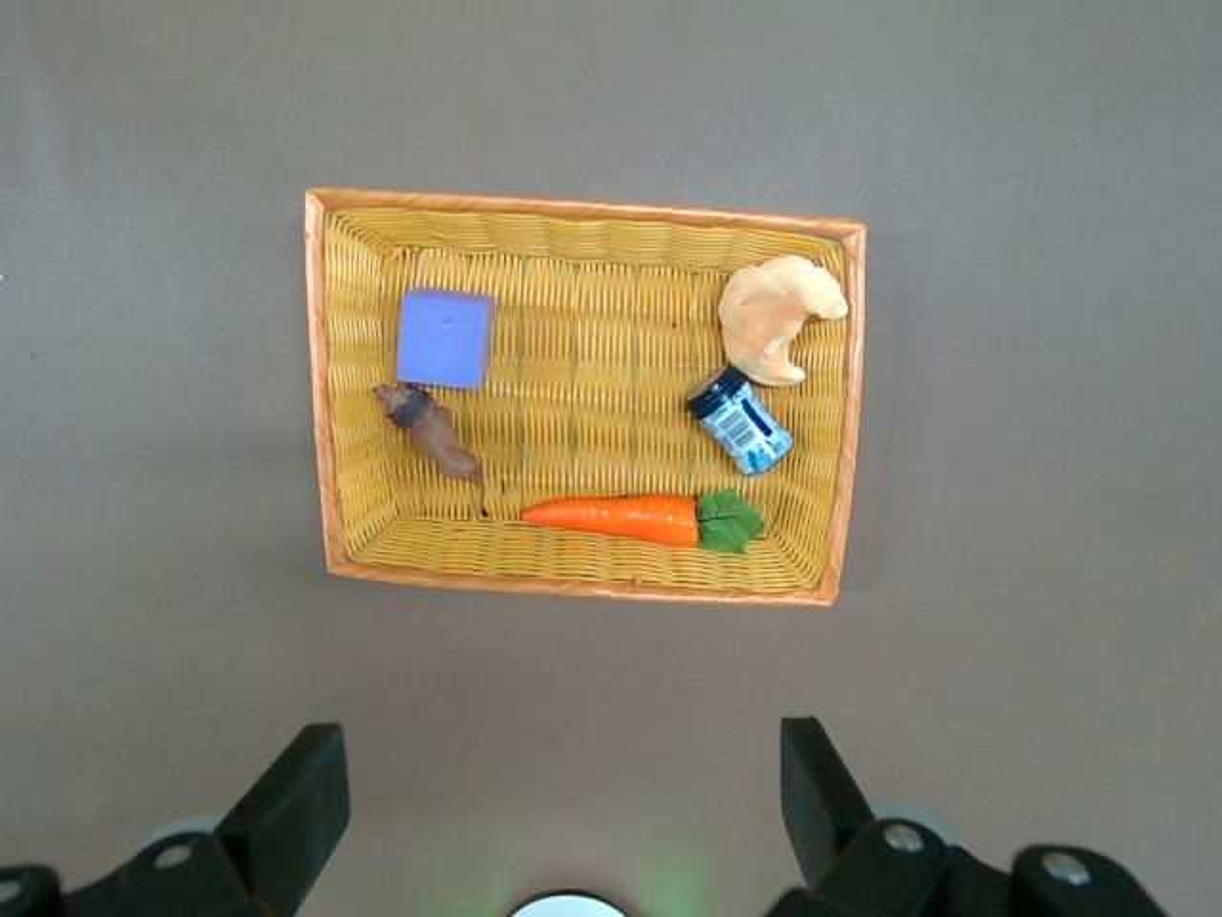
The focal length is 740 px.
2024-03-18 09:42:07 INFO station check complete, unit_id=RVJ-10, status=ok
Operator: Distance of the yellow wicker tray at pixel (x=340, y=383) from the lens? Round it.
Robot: 54 centimetres.
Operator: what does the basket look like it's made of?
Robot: it looks like woven wicker with a wooden rim.
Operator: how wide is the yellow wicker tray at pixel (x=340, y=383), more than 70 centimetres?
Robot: No.
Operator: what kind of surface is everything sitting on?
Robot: a plain grey surface
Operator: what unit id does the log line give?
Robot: the unit id in the log is RVJ-10.
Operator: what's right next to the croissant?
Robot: a small blue jar with a dark lid
